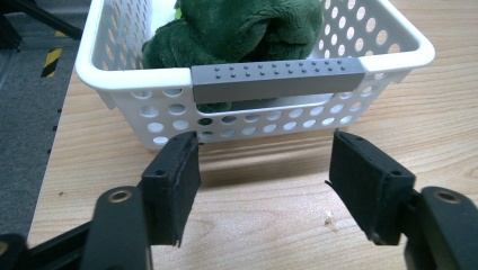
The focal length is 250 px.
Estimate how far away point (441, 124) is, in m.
0.20
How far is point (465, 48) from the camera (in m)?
0.26
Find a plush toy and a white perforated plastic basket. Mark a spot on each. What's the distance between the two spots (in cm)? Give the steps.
Plush toy: pixel (228, 30), depth ≈ 11.8 cm
White perforated plastic basket: pixel (368, 33), depth ≈ 16.4 cm
Difference across the image ≈ 9.4 cm
Depth difference = 16.4 - 11.8 = 4.6 cm
Total distance = √(difference across the image² + depth difference²) = √(9.4² + 4.6²) = 10.5 cm
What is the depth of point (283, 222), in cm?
14.6
